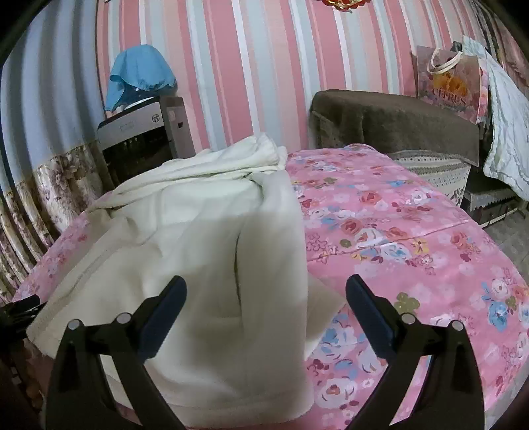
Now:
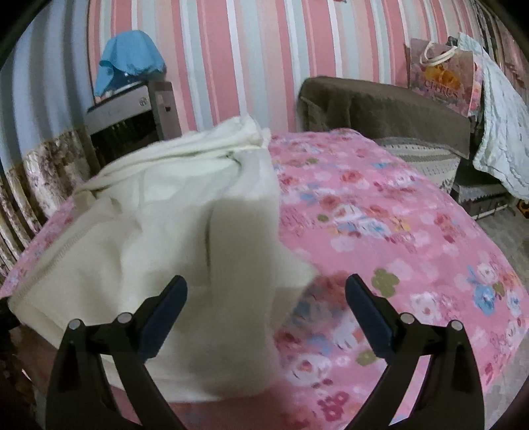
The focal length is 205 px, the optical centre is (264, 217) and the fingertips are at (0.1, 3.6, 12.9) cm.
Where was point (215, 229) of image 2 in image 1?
[242, 257]
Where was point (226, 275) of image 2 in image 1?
[258, 308]
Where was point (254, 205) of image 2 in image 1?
[277, 231]
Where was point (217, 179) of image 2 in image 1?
[236, 202]
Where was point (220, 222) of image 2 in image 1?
[246, 250]
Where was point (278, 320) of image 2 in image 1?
[307, 348]
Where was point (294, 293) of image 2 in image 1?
[322, 321]
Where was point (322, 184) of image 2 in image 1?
[342, 206]
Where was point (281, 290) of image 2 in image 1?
[310, 320]
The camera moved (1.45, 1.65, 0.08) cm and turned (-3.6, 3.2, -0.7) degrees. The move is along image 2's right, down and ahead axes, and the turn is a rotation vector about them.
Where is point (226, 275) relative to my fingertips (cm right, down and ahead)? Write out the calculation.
Same point in image 1: (258, 308)
Lens distortion: small
With the camera's turn undone = (258, 308) rotated by (3.6, -3.2, 0.7) degrees = (246, 293)
Disparity in x = 246 - 226 = 20 px
Pixels from centre = 246 - 264 = -18 px
Depth = (focal length · move right - pixels from centre · move ahead) / disparity = (205 · 1.45 - (-18) · 0.08) / 20 = (297.25 - (-1.44)) / 20 = 298.69 / 20 = 14.9 cm
Right of the camera ≈ -2.8 cm
Down from the camera ≈ 4.4 cm
Offset = (right, down, depth) - fingertips = (-2.8, 4.4, 14.9) - (0.1, 3.6, 12.9) = (-2.9, 0.8, 2.0) cm
Between the fingers? no
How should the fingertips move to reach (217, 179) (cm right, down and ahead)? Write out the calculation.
Same point in image 1: (236, 202)
Lens distortion: too large to triangulate
Estimated depth ≈ 30.0 cm
Right of the camera ≈ -7.1 cm
Down from the camera ≈ -5.8 cm
Offset = (right, down, depth) - fingertips = (-7.1, -5.8, 30.0) - (0.1, 3.6, 12.9) = (-7.2, -9.4, 17.1) cm
Between the fingers? no
